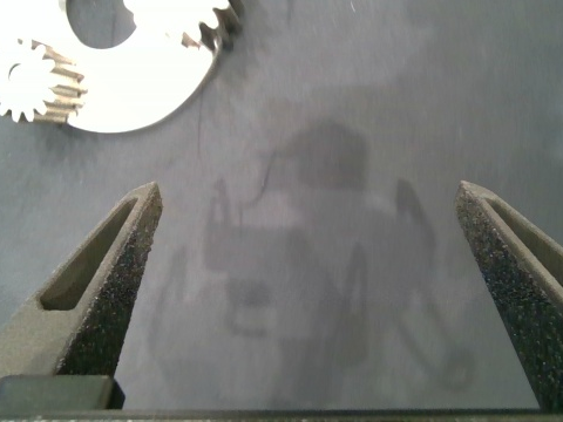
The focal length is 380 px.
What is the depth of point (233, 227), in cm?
22.6
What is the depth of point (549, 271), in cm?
8.9
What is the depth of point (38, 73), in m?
0.19
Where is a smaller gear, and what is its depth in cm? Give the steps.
Location: (34, 77)
Edges: (32, 121), (34, 42)
Span in the image = √((34 - 32)² + (121 - 42)²) = 79 px
Physical span ≈ 3.9 cm
Distance from the camera = focal length × physical span / span in the image = 380 × 3.9 / 79 = 18.8 cm
